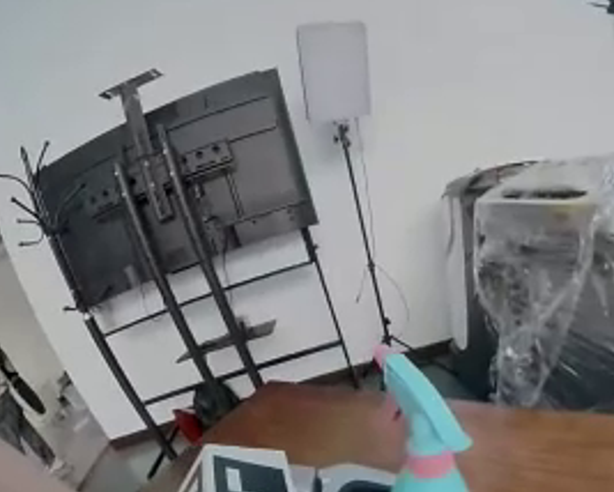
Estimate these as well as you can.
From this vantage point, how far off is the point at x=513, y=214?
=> That's 0.570 m.
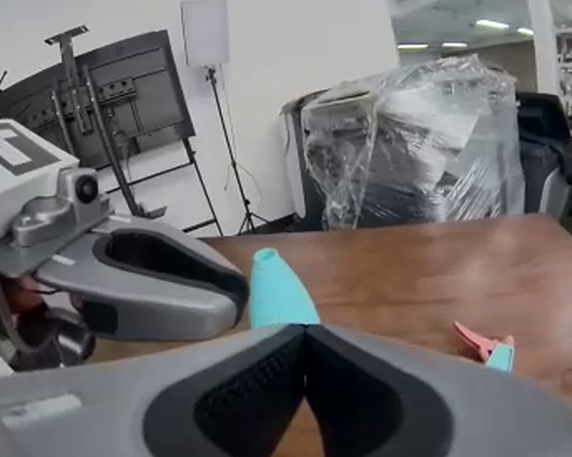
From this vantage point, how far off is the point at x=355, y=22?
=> That's 1.734 m.
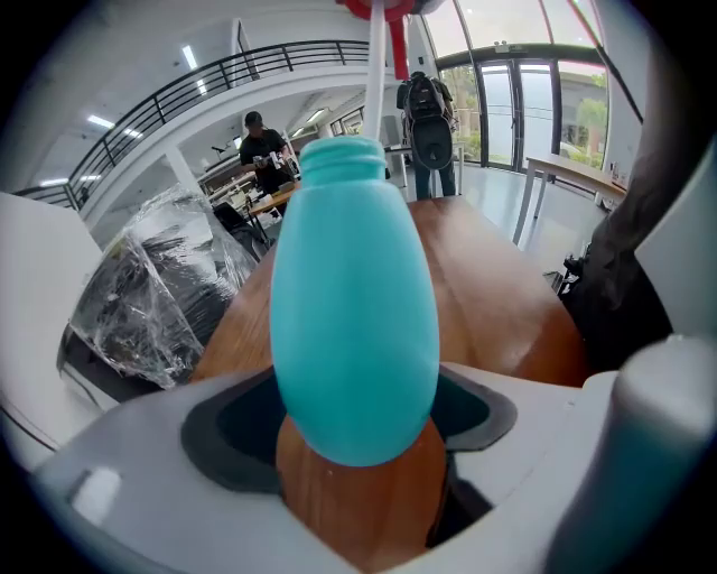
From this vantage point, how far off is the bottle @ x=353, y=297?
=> That's 0.048 m.
